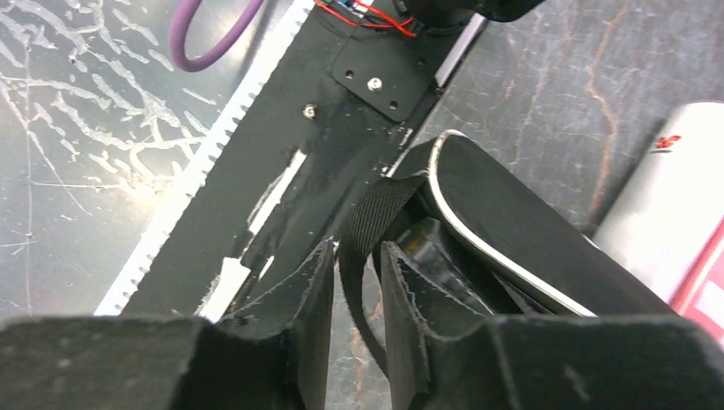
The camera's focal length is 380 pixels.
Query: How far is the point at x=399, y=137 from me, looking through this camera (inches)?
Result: 11.9 inches
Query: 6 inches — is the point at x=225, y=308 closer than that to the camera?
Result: no
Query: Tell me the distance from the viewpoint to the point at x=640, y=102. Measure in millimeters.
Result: 331 millimeters
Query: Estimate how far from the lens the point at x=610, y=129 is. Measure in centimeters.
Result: 32.9 centimeters
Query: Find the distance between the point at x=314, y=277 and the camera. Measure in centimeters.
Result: 10.4 centimeters
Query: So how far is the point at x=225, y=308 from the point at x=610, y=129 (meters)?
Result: 0.355 meters
